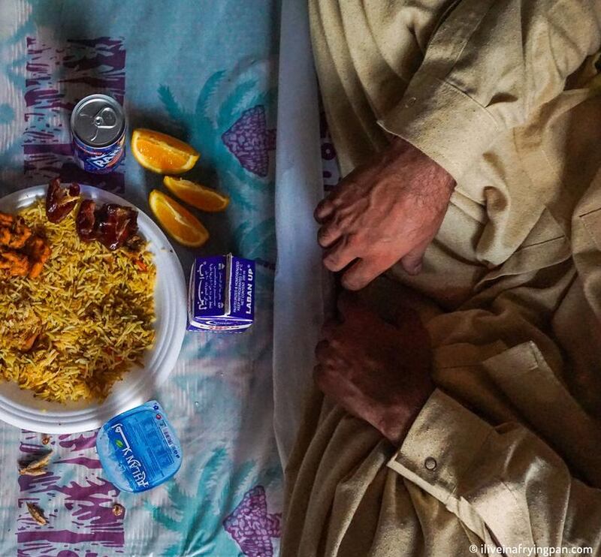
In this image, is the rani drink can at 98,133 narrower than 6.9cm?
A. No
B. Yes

B

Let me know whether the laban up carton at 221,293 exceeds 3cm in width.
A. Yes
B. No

A

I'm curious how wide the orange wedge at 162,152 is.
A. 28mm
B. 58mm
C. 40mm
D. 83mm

C

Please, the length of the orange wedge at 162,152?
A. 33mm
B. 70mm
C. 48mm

B

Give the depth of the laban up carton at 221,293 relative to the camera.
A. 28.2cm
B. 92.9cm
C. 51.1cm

B

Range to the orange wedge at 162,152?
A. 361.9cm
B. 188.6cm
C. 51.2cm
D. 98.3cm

D

